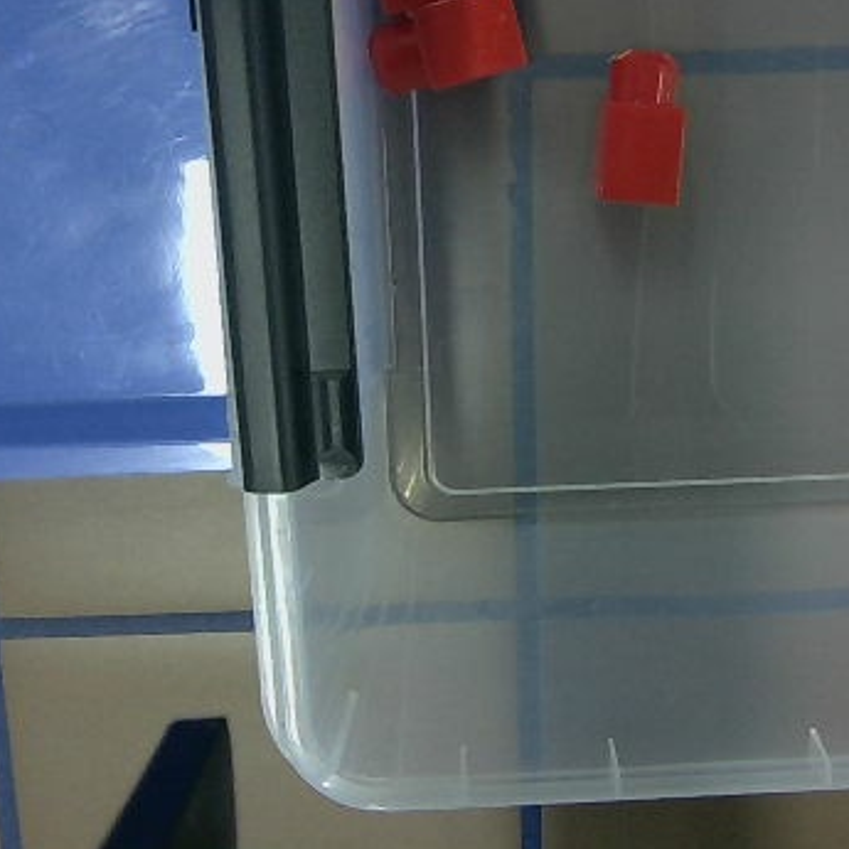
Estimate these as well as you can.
So how far away from us is the red block at (638, 139) in this picture (inches)? Answer: ~16.9 inches
What's the minimum gripper opening that fits around the red block at (638, 139) (inches)? Answer: ~1.2 inches
Tell me how long the red block at (638, 139) is, end to end. Measure in inches. Answer: ~2.2 inches
